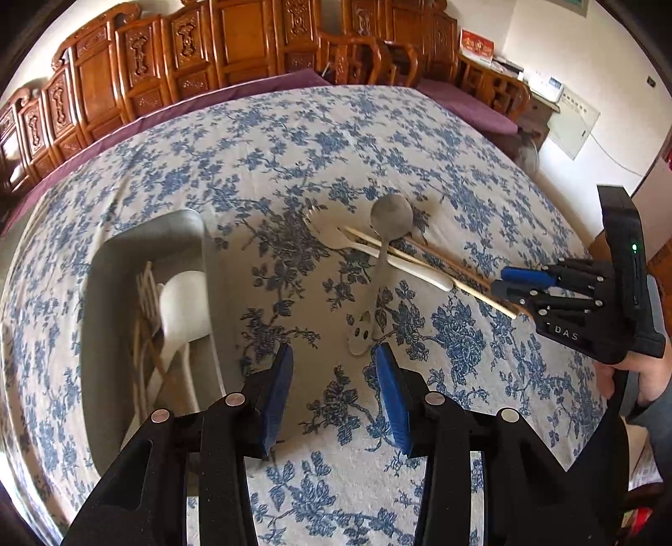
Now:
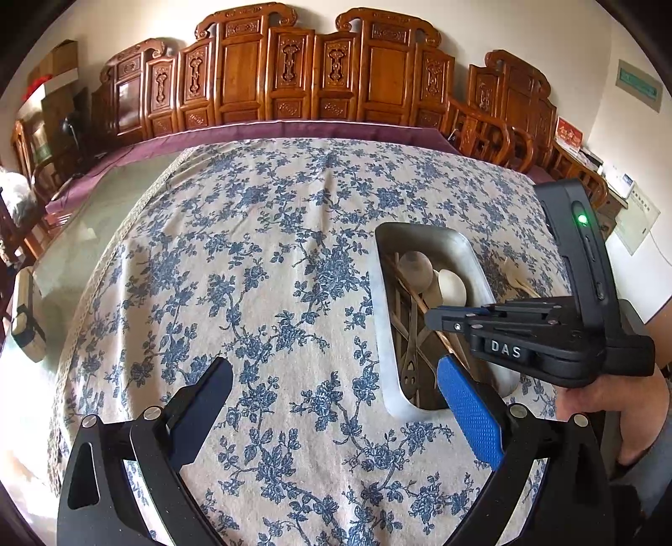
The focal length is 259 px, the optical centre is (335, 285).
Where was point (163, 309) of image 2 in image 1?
[21, 384]
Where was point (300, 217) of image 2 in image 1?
[86, 249]
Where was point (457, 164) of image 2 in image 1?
[298, 98]
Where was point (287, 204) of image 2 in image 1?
[81, 237]
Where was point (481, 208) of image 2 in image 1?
[309, 142]
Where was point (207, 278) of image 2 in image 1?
[34, 346]
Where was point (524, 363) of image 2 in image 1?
on the gripper
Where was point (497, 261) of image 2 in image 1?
[312, 215]
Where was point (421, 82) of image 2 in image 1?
[283, 26]
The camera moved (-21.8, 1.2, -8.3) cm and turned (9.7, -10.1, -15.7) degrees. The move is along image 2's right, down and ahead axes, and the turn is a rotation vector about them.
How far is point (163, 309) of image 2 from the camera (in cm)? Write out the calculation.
In image 1: (21, 384)
Lens distortion: too large to triangulate
Estimated depth ~ 25.5 cm
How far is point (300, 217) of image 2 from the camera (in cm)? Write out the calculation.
In image 1: (86, 249)
Lens distortion: too large to triangulate
Estimated depth ~ 36.9 cm
